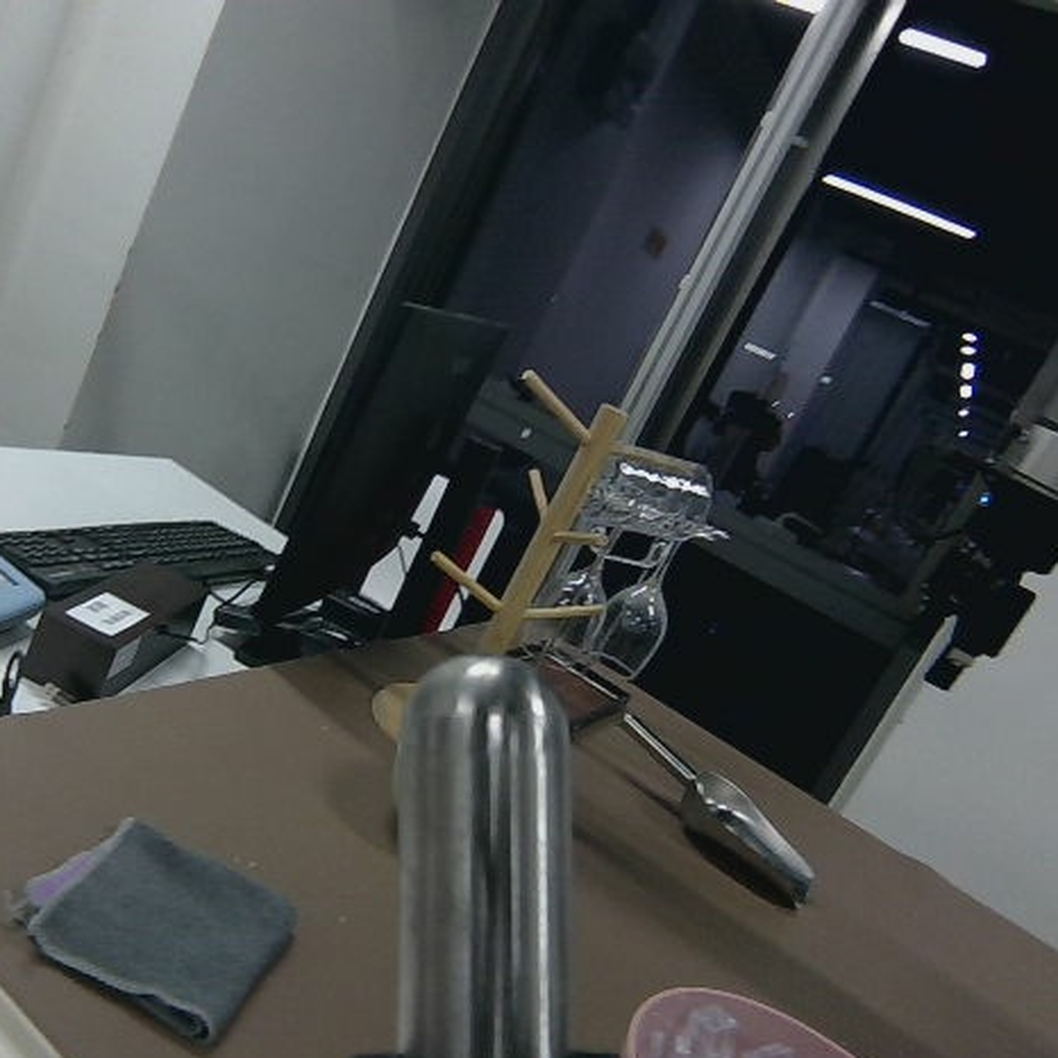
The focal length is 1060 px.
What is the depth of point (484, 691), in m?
0.14
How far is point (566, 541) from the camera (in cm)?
89.2
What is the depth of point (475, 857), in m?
0.13
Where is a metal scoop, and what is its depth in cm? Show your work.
Location: (718, 811)
Edge pixels: (695, 834), (729, 784)
Size in the image = sqrt((729 - 695)^2 + (834 - 784)^2) = 60 px
Physical size ≈ 6.1 cm
Depth = focal length * physical size / size in the image = 1060 * 6.1 / 60 = 107.8 cm
